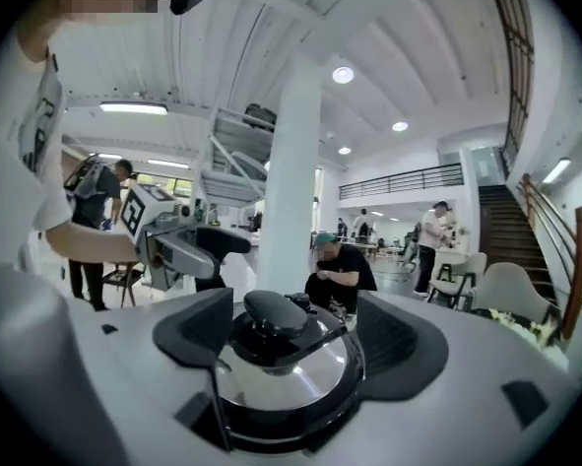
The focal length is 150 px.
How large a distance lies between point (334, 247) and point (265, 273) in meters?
0.726

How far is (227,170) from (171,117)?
2610mm

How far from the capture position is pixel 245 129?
95.6 centimetres

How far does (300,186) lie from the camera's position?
2.714 ft

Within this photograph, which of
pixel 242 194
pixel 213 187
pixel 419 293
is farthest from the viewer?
pixel 419 293

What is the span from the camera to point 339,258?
1.309m

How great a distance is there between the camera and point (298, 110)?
78.8 cm

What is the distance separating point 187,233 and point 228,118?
107.3 centimetres

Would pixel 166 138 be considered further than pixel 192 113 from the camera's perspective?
Yes

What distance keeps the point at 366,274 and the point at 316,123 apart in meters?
1.284

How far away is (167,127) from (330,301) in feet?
13.723

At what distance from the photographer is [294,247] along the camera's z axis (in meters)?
0.843

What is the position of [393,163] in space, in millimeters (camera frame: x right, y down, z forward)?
(3967, -2636, 4680)

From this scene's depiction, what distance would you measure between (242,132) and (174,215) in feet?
3.744

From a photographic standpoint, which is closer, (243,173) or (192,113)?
(243,173)

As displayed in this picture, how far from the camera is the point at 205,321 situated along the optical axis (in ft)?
0.216

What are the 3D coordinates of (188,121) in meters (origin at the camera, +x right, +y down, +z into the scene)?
(-1.974, -2.081, 2.051)

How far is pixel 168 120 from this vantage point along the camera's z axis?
1.929 m

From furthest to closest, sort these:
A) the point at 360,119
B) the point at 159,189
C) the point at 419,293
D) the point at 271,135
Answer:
the point at 360,119 > the point at 419,293 > the point at 271,135 > the point at 159,189

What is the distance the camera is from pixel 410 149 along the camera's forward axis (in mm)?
4031

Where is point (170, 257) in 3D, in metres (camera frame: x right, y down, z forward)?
(-0.144, 0.032, 0.151)

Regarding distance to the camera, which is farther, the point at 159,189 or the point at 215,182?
the point at 215,182

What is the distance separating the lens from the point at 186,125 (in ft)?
7.072
